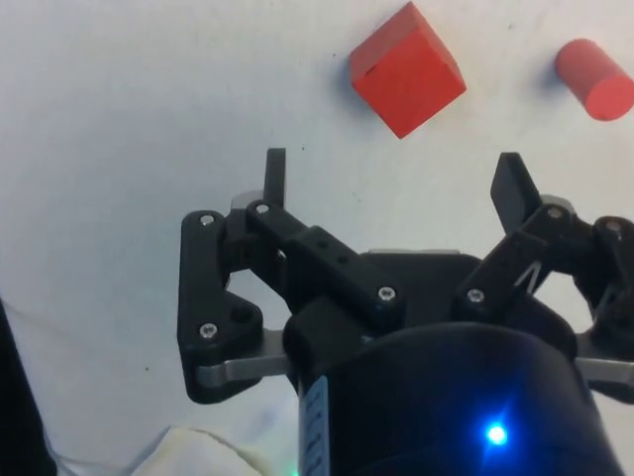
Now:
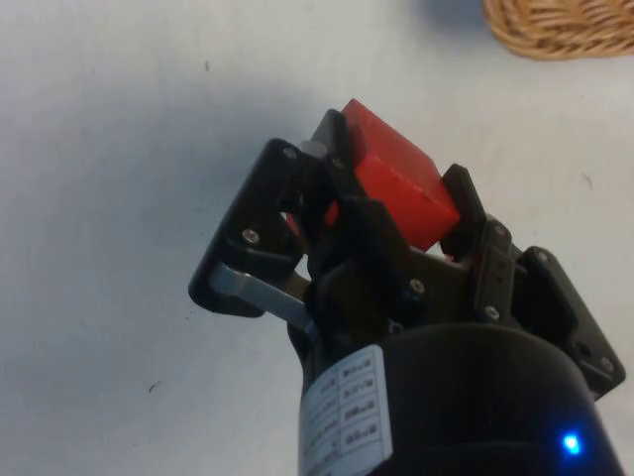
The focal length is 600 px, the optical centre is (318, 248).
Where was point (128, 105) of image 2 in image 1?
out of view
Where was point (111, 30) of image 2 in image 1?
out of view
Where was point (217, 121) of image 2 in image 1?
out of view
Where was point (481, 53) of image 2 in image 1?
out of view
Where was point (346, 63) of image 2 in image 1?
out of view
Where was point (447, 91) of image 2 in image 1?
out of view
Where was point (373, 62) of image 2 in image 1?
out of view
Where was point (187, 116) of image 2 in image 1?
out of view
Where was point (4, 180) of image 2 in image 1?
out of view
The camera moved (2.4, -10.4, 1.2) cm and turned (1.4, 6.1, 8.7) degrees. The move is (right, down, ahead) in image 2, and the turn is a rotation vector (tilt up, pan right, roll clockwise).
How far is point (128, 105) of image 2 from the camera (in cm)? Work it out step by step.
Same point in image 1: out of view, so can't triangulate
Depth by eye ≈ 32.8 cm
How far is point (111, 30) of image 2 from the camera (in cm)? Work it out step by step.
Same point in image 1: out of view, so can't triangulate
Depth by eye ≈ 30.4 cm
